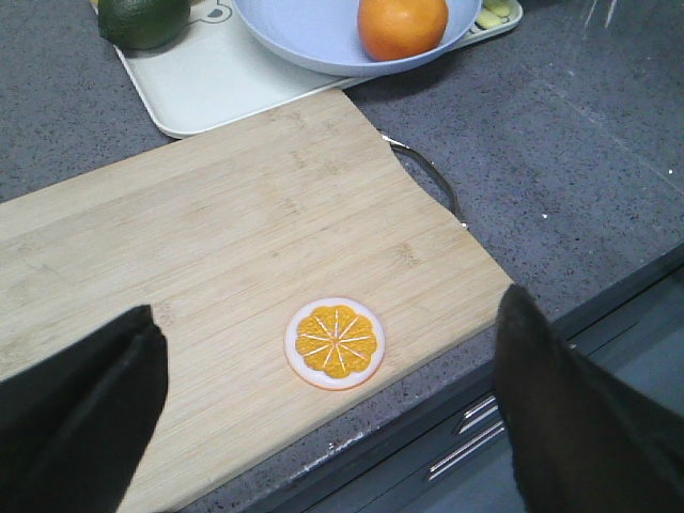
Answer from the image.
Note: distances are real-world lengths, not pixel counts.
The vector from the spot at (477, 135) to the spot at (524, 438) has a length of fifteen inches.
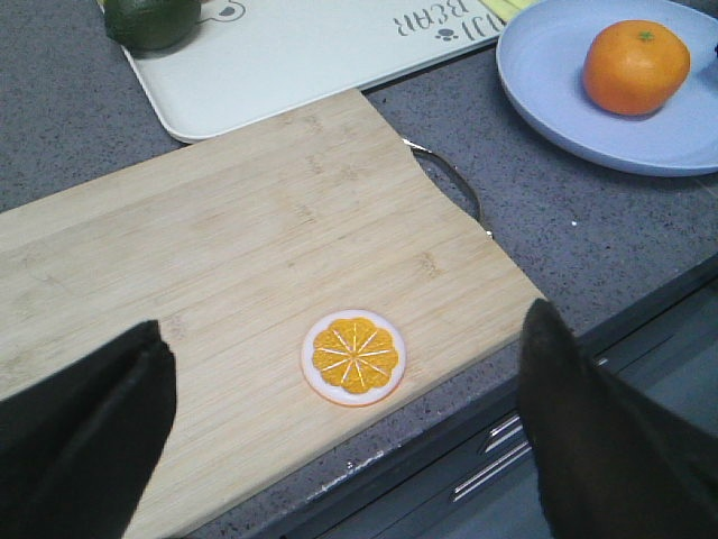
The vector from the spot at (608, 192) to the spot at (287, 252) has a length of nine inches.
